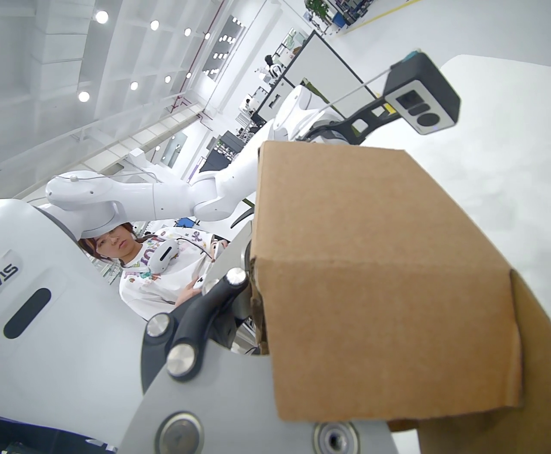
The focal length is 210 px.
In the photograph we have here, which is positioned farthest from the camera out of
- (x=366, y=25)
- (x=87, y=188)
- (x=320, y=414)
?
(x=366, y=25)

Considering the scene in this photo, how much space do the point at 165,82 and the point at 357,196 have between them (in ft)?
22.522

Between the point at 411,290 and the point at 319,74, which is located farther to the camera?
the point at 319,74

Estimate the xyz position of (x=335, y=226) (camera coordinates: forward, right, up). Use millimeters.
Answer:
(66, 21, -4)

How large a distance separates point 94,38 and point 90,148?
7.098 ft

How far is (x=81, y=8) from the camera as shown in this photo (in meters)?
2.750

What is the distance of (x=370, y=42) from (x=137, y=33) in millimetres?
4327

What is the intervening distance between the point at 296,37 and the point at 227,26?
2.223 metres

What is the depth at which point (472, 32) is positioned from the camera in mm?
1044

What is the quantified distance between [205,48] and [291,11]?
2.537 meters

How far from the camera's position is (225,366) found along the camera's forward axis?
0.189ft

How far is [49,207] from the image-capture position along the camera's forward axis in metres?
0.361

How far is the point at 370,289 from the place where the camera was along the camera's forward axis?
0.177 feet

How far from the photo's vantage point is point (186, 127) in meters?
5.648

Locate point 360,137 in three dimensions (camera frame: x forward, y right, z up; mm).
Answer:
(248, 112, 95)

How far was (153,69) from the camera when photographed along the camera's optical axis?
4681mm

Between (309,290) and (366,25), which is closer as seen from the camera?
(309,290)

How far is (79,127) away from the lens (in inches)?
158.15

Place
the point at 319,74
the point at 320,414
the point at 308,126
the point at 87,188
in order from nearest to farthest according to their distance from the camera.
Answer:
the point at 320,414, the point at 308,126, the point at 87,188, the point at 319,74

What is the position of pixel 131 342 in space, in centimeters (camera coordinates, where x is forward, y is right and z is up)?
(35.6, -25.2, -23.4)

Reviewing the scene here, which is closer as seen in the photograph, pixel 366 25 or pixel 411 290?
pixel 411 290

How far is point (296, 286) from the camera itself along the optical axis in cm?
5.4

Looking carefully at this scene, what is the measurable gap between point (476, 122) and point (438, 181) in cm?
10.9
